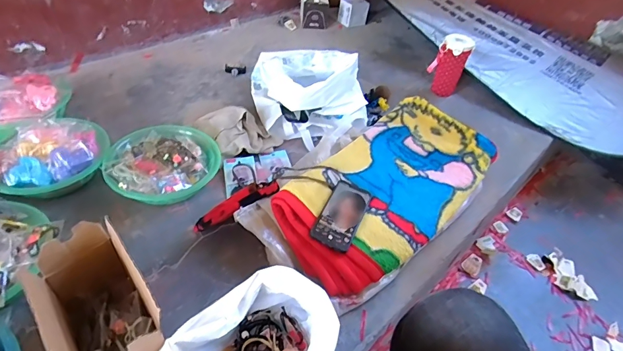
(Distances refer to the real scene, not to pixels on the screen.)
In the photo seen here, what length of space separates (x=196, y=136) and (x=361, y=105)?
0.485 meters

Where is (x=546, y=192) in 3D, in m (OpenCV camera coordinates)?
(0.835, 0.060, 1.350)

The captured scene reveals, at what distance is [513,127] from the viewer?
1268 mm

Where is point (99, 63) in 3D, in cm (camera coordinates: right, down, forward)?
(-70.2, -37.4, 126.2)

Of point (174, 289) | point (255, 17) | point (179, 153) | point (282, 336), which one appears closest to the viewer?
point (282, 336)

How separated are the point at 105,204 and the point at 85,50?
0.683 m

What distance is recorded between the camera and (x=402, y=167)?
0.907 meters

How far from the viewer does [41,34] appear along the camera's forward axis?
3.616ft

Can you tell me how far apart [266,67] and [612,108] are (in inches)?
47.94

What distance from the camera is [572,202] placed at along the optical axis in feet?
4.303

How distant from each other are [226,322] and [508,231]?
0.974 m

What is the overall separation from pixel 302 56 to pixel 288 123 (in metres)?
0.237

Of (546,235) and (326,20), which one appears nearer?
(546,235)

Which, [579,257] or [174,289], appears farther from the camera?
[579,257]

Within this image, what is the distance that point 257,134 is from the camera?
102.4 centimetres

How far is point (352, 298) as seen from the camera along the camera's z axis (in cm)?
70.6

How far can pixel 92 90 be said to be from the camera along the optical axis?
3.673 ft

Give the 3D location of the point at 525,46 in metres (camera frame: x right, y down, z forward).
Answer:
(0.888, -0.535, 1.576)

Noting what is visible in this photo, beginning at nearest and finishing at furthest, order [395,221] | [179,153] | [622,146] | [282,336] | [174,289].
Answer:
1. [282,336]
2. [174,289]
3. [395,221]
4. [179,153]
5. [622,146]

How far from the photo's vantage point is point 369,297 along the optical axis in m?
0.722

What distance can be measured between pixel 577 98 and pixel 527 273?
2.383ft

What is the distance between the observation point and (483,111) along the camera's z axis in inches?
51.75

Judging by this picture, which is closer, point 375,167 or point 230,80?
point 375,167
